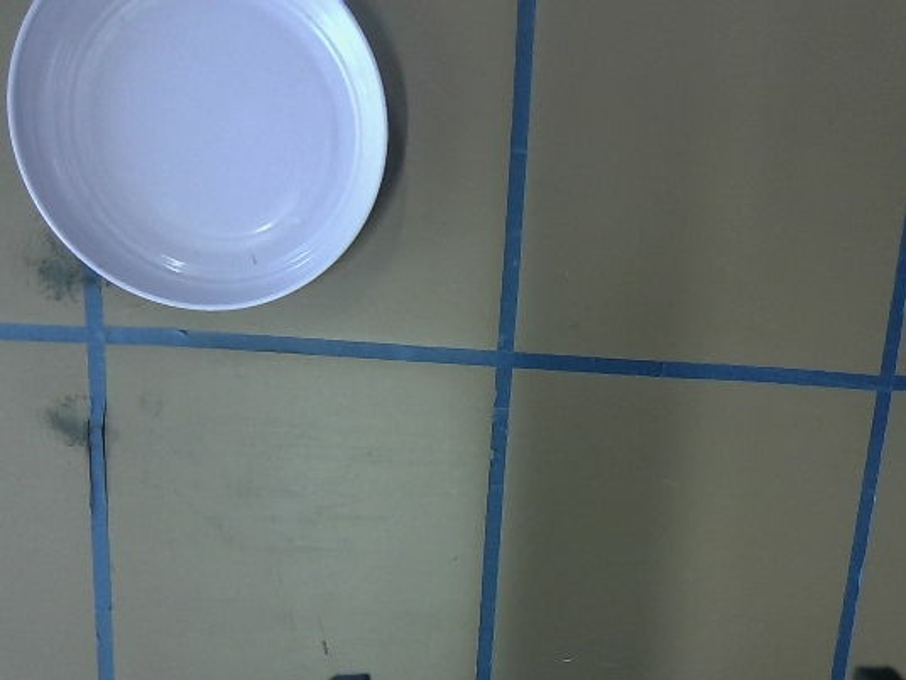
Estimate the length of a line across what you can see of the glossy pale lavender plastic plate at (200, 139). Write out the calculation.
Actual span ≈ 19.3 cm
Edge pixels: (16, 154), (384, 154)
Span in pixels = 384 − 16 = 368 px
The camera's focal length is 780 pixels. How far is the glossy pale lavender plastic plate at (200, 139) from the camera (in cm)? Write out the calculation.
Depth = focal length × actual span ÷ span in pixels = 780 × 19.3 ÷ 368 = 40.9 cm
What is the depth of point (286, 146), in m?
0.441
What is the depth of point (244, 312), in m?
0.459
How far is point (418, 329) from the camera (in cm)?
46.8
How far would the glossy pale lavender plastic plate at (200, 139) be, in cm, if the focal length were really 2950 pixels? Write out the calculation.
Depth = focal length × actual span ÷ span in pixels = 2950 × 19.3 ÷ 368 = 154.7 cm
